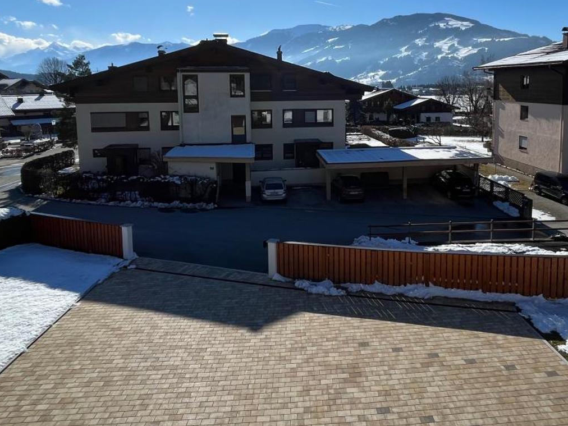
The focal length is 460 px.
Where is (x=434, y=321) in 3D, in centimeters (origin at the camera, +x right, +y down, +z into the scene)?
(402, 275, 1237)

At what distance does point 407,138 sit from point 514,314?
1562 inches

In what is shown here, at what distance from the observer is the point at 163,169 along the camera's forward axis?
3098cm

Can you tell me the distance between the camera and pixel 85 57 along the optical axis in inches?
1755

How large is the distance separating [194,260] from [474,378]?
11128 mm

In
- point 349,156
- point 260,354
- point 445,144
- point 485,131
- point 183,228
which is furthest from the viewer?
point 485,131

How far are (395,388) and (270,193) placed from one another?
699 inches

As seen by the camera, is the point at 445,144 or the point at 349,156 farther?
the point at 445,144

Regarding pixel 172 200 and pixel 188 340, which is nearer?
pixel 188 340

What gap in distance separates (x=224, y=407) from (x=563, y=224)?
19.2 m

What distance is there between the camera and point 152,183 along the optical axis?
27513 millimetres

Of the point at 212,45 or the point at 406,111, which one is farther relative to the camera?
the point at 406,111

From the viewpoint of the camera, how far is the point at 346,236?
67.5ft

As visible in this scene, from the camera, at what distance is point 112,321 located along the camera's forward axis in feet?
43.2

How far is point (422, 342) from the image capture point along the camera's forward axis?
11.4 meters

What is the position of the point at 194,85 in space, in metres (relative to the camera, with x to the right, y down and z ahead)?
(-5.74, -8.51, 30.05)

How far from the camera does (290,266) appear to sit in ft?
50.4

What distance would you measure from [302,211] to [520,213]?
1096 cm

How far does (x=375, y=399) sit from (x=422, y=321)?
357 centimetres

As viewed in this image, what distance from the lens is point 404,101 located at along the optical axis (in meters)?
73.0

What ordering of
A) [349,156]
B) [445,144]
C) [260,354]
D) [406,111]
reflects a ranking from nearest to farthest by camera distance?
[260,354], [349,156], [445,144], [406,111]

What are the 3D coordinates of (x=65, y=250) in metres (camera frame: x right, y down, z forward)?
(-8.07, 1.16, 19.07)

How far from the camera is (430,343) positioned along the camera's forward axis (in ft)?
37.1
